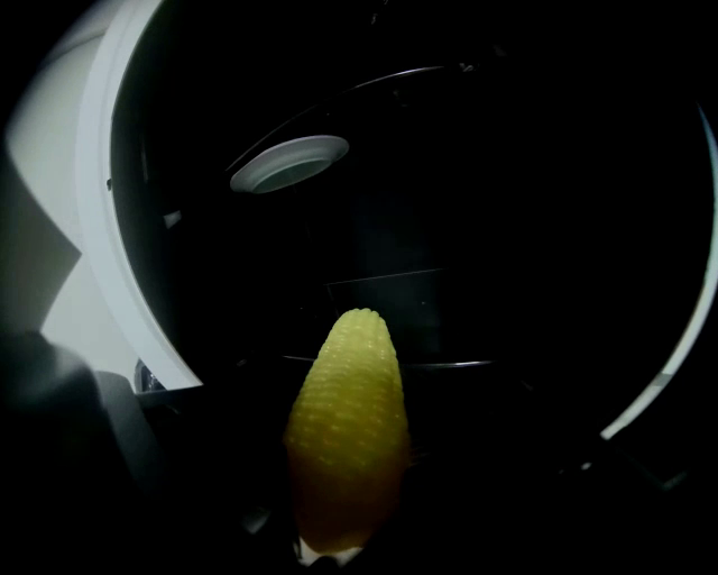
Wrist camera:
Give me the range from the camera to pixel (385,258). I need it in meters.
about 0.328m
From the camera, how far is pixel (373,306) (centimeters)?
about 38.1cm
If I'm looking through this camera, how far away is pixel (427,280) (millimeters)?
about 312mm
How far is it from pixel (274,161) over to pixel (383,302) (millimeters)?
about 316mm
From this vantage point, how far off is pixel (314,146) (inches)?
about 6.4in
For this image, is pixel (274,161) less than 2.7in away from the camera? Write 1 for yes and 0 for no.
0
